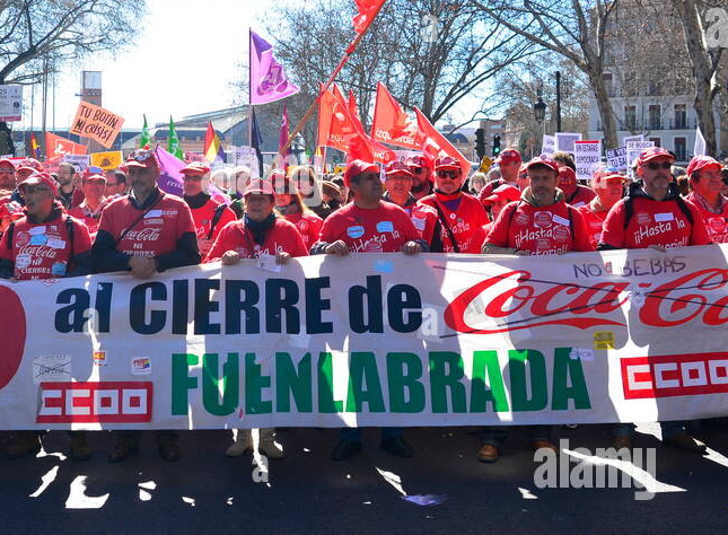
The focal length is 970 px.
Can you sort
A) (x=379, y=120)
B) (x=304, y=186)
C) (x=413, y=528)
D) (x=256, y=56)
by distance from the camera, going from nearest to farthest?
(x=413, y=528)
(x=304, y=186)
(x=256, y=56)
(x=379, y=120)

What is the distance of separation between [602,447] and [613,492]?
1003mm

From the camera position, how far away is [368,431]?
7236 millimetres

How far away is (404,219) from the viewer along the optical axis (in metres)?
6.81

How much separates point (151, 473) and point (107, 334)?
3.08 feet

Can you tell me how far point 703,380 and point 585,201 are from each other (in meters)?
4.23

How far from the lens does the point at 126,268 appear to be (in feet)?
21.4

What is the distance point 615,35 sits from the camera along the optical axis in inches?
1199

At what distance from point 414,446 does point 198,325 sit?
172 cm

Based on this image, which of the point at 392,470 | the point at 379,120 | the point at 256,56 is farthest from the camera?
the point at 379,120

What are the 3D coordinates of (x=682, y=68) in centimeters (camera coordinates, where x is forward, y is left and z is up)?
(4663, -1464, 928)

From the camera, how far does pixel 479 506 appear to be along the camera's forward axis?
5.53 m

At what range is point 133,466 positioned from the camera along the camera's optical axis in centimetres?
620

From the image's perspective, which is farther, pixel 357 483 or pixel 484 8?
pixel 484 8

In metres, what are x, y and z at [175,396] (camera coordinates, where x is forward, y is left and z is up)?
(6.19, 1.21, -0.83)

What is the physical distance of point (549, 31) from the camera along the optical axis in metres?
25.9

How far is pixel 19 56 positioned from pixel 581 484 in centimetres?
3467

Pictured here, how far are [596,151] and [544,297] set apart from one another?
11.3 meters

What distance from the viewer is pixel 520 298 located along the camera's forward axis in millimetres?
6539

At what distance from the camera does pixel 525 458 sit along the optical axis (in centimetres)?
651

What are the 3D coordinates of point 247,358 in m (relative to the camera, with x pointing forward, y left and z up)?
(6.28, 0.76, -0.59)

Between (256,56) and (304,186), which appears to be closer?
(304,186)

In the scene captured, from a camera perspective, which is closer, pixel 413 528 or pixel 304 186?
pixel 413 528
